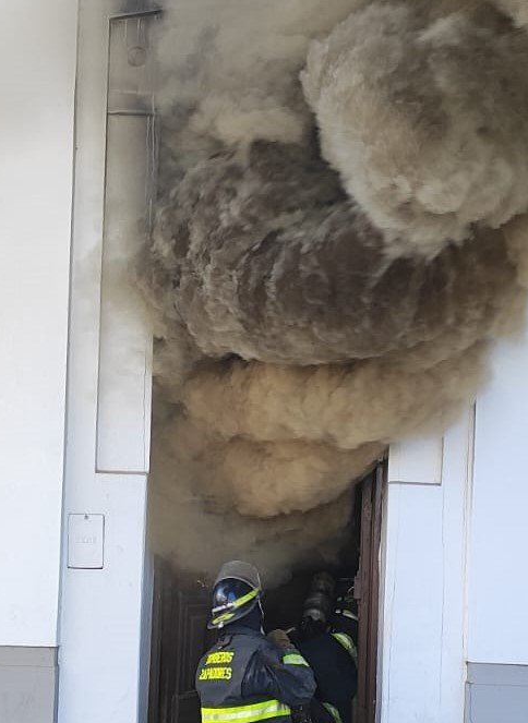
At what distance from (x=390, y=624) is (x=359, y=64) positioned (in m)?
2.94

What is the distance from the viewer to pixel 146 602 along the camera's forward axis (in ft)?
20.9

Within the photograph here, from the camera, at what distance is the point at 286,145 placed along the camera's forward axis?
592 centimetres

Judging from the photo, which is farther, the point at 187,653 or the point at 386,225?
the point at 187,653

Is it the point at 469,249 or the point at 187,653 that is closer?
the point at 469,249

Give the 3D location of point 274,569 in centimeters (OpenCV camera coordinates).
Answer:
(7, 135, 738)

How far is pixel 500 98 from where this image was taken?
5.35m

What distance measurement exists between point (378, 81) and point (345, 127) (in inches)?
11.3

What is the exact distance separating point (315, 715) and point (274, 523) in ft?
3.81

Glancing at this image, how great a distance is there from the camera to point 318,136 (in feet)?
19.3

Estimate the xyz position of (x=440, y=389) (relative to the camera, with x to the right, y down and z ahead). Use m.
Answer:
(0.94, 0.15, 5.99)

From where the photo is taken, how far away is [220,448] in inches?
257

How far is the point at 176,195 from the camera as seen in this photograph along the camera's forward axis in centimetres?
603

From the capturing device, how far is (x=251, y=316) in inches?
225

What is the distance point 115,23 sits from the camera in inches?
246

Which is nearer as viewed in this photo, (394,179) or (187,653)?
(394,179)

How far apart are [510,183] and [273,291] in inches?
50.0

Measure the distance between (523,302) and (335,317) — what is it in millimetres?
1118

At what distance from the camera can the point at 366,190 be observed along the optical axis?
5.47 m

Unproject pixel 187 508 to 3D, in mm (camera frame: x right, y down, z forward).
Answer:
(-452, 869, 6725)

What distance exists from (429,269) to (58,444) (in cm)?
218
